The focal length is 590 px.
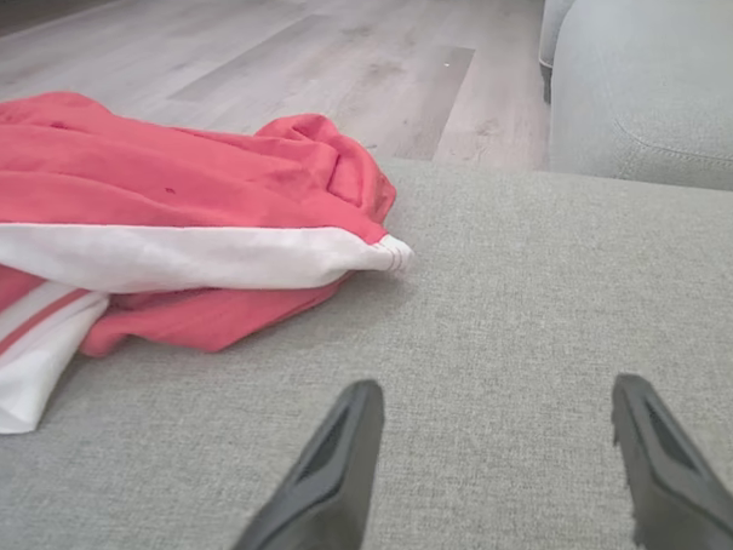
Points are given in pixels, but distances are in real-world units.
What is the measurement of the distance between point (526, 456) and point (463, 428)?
0.086ft

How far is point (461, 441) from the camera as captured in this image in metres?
0.210

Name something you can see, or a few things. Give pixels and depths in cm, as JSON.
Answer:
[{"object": "garment", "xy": [59, 234], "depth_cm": 24.9}]

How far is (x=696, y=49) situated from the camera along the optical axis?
84.3 cm

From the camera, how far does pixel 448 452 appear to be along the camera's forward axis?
0.677ft

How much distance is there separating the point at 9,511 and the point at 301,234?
141 millimetres

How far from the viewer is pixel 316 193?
314 millimetres

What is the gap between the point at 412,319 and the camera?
0.889 ft

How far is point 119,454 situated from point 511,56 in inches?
92.84

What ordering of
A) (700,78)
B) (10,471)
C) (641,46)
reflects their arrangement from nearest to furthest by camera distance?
(10,471)
(700,78)
(641,46)

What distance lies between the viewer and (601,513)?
0.589 ft

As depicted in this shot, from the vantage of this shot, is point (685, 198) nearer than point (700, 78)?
Yes

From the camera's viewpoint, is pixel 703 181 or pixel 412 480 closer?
pixel 412 480

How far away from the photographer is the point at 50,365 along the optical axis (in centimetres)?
24.7

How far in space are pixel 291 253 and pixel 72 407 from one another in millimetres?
101

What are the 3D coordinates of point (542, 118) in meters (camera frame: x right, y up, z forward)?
(0.508, 0.460, 1.716)

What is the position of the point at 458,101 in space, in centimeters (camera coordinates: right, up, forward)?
(27.8, 51.9, 181.7)

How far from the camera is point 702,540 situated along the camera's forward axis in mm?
63
